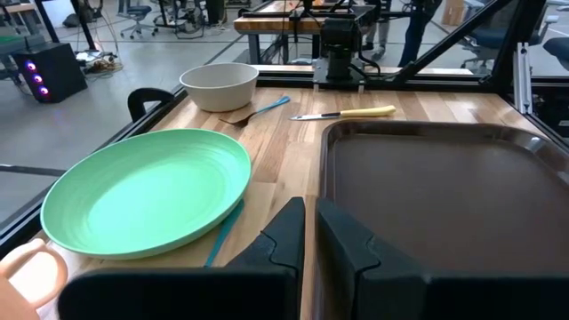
Q: After a vertical cut through the gripper's center, which piece, right or left, should I keep to hold on to the orange mug at pixel (19, 303)?
A: right
B: left
A: B
Q: Quick one, camera's view: which side of the orange mug at pixel (19, 303) is closer to the gripper, right or left?
A: left
B: right
A: B
Q: Which way, right or left, is the correct direction to pan the camera to centre the green plate at pixel (151, 191)?
A: left
B: right
A: A
